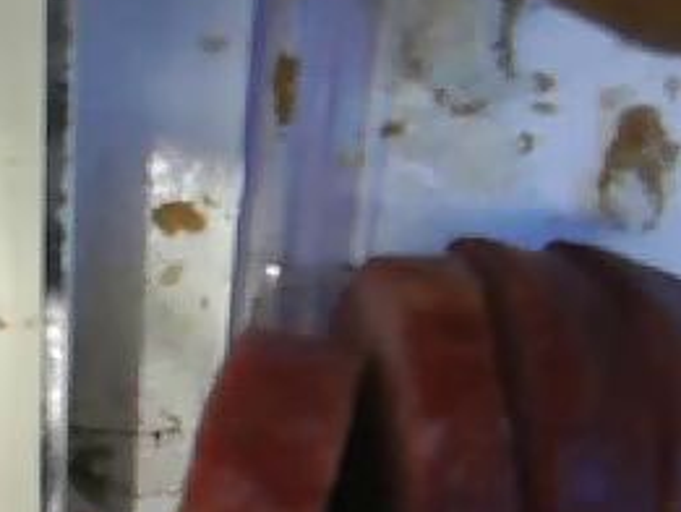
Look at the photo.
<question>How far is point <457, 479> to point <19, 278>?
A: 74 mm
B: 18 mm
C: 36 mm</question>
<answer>A: 74 mm</answer>
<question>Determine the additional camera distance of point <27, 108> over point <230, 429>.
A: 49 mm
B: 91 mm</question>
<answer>A: 49 mm</answer>
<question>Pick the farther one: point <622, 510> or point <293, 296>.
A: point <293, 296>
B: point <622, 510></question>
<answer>A: point <293, 296></answer>
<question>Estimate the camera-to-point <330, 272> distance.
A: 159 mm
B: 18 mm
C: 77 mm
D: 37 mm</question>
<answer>A: 159 mm</answer>
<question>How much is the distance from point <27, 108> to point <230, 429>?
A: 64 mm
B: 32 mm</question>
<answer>A: 64 mm</answer>
